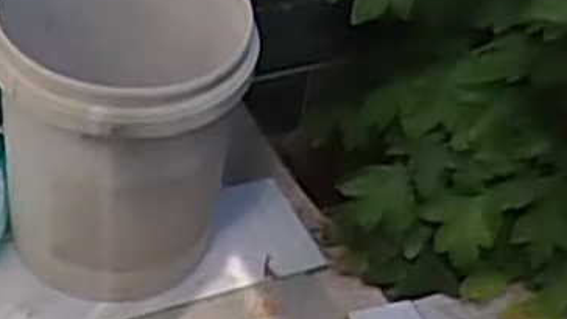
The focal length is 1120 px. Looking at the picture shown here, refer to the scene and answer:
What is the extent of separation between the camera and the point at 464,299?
1.63 metres

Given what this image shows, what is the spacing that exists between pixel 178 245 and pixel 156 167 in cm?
18.9

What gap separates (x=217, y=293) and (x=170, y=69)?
327 mm

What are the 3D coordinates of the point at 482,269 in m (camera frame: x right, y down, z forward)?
(0.278, 0.155, 1.599)

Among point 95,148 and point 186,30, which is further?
point 186,30

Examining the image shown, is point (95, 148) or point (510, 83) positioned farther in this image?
point (510, 83)

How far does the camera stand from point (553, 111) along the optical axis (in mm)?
1499

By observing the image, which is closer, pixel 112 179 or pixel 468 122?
pixel 112 179

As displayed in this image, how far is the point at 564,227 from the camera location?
5.169 ft

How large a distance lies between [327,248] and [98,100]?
0.60 m

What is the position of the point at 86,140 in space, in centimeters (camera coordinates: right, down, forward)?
(-22.9, -2.2, 129.0)

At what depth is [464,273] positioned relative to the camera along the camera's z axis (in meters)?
1.60

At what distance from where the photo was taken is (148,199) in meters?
1.39

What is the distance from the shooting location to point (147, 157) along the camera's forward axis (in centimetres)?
132.9

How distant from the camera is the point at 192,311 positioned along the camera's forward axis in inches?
61.52

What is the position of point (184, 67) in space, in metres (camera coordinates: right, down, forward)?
(-0.144, -0.134, 1.620)

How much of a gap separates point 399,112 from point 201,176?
1.096 ft

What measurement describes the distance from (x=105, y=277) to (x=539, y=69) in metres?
0.63

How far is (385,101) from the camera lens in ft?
5.43

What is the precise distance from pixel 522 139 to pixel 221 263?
0.46 meters

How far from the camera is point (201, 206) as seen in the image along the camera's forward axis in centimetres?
146.9
